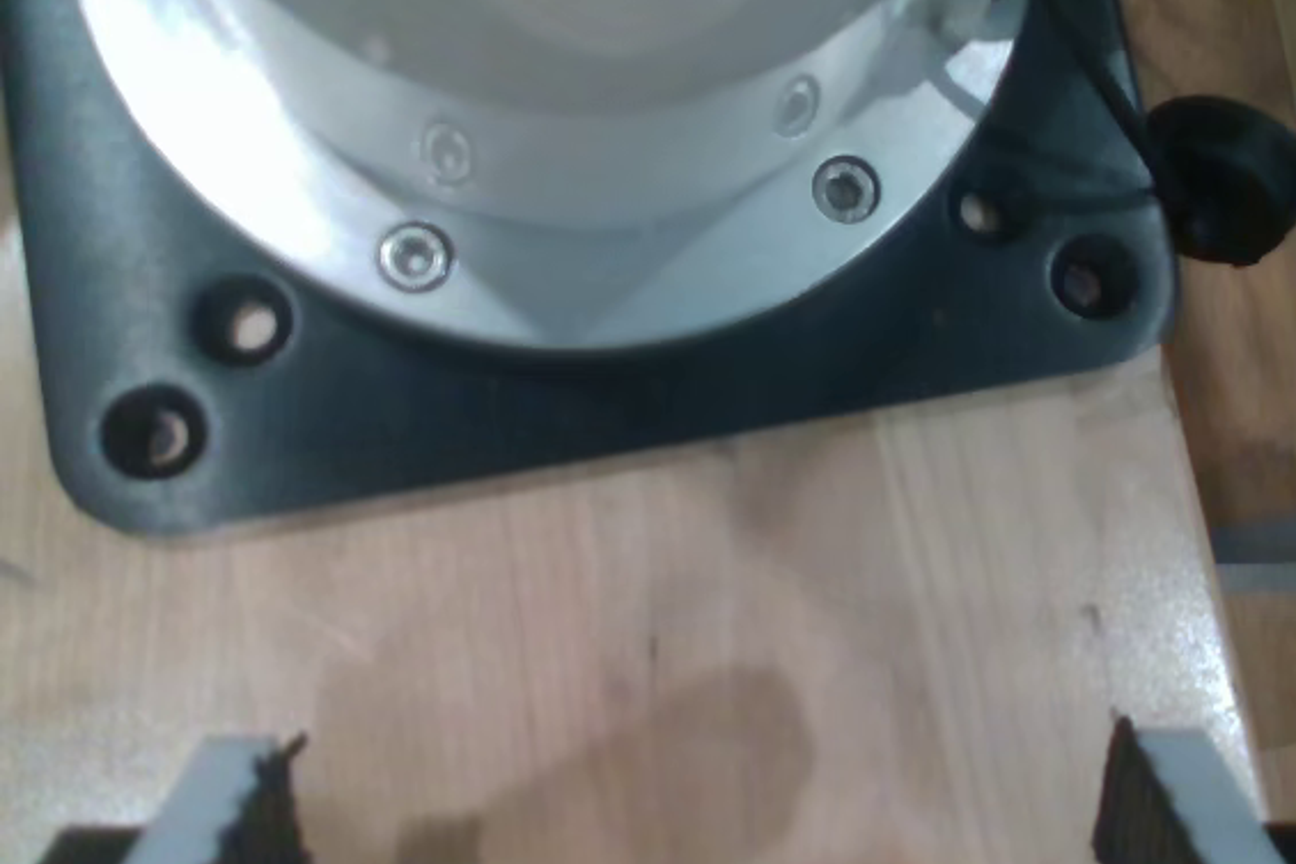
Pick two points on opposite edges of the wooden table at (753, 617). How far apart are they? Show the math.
Actual span ~ 15.9 cm
Endpoints: (19, 565), (1227, 651)
Apparent span = sqrt((1227 - 19)**2 + (651 - 565)**2) = 1211 px
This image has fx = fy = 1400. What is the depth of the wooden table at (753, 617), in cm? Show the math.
Depth = focal length * actual span / apparent span = 1400 * 15.9 / 1211 = 18.4 cm
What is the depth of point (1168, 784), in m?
0.115
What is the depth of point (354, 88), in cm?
10.6
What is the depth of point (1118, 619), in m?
0.194
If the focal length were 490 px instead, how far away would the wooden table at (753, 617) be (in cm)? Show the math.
Depth = focal length * actual span / apparent span = 490 * 15.9 / 1211 = 6.4 cm
